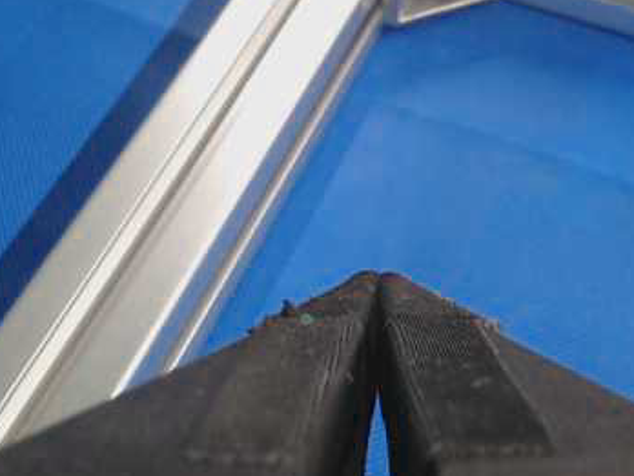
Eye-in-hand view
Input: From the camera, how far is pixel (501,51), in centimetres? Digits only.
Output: 31.3
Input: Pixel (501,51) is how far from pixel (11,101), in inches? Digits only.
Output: 5.1
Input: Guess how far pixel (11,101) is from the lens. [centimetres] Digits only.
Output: 29.5
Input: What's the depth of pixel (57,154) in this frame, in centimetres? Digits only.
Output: 28.5
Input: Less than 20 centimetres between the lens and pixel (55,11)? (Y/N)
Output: N
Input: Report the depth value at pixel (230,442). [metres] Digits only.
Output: 0.082
